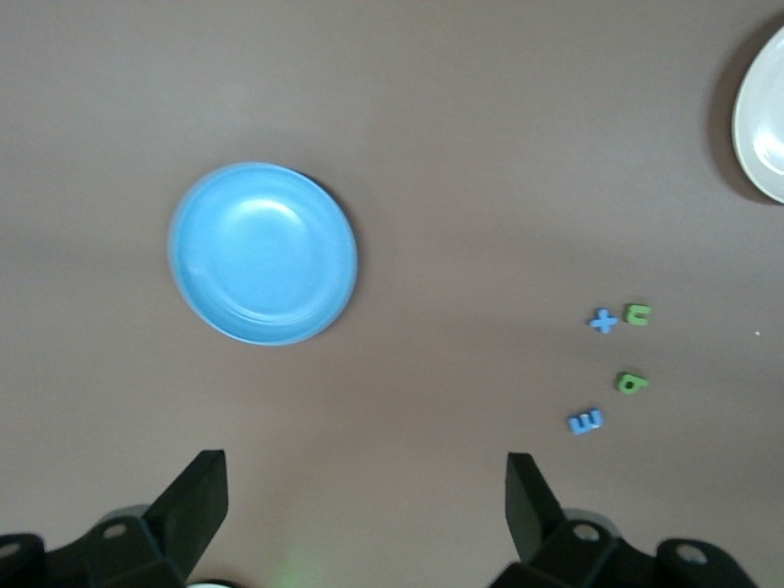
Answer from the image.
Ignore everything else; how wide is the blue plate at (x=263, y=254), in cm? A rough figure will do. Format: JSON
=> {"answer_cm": 20}
